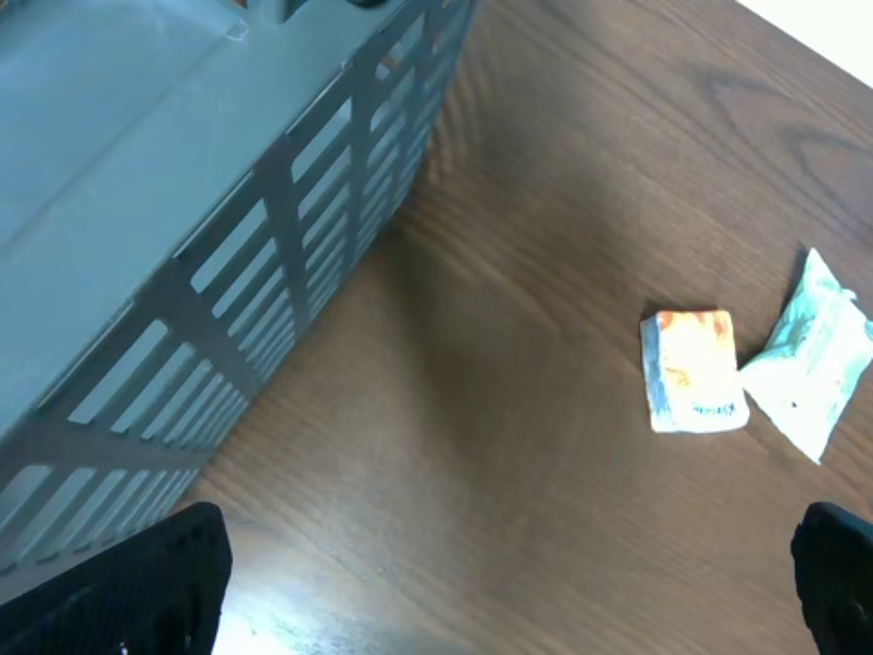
How far ahead of the fingertips, along the approach axis, is the grey slatted basket @ (88, 390)? In centimeters, please. No need to be exact. Use a full sentence. In the pointing direction, the distance still to close between the jaws and the grey slatted basket @ (88, 390) is 3 centimetres.
Left or right: where is the yellow snack packet @ (697, 403) relative to the jaws? Use a full sentence. The lateral correction needed for the yellow snack packet @ (697, 403) is to the right.
Moving forward 33 centimetres along where it's aimed, does the hand stay short of the yellow snack packet @ (697, 403)? Return a boolean. False
Say the move that gets the fingers lined up with the grey slatted basket @ (88, 390). In centimeters, please. No need to be exact. Use a full sentence. Centering the claw on the grey slatted basket @ (88, 390) means moving it 9 centimetres to the left and 1 centimetre up.
